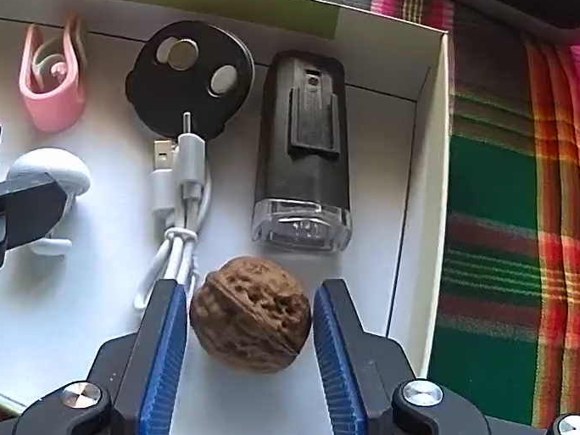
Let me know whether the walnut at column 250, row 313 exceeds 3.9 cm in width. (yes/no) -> No
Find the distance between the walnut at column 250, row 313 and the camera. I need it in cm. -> Close to 11.5 cm.
